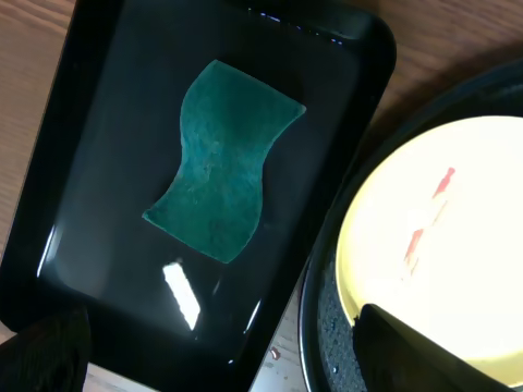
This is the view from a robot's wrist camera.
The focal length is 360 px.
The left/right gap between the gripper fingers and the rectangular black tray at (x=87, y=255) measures ten centimetres left.
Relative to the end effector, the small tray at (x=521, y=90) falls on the right.
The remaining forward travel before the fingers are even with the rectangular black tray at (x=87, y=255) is sixteen centimetres.
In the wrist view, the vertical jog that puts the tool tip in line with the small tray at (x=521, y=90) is three centimetres up.
